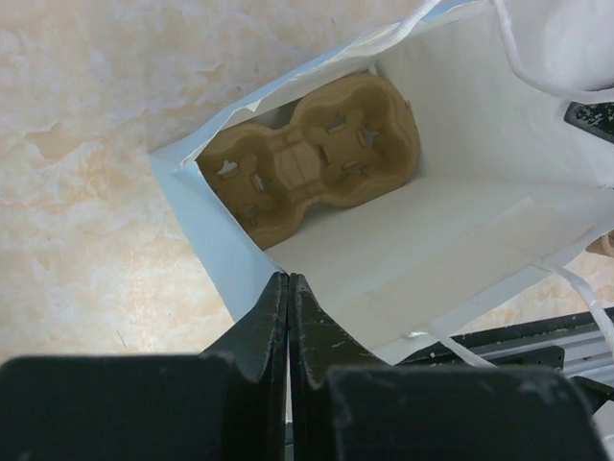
Looking down the gripper's axis, how far ahead of the tips is the brown pulp cup carrier at pixel (337, 158) (millimetres)? -> Roughly 209 millimeters ahead of the tips.
How far is the brown pulp cup carrier at pixel (337, 158) laterally from where the fingertips are (millimetres)? -> Roughly 43 millimeters to the right.
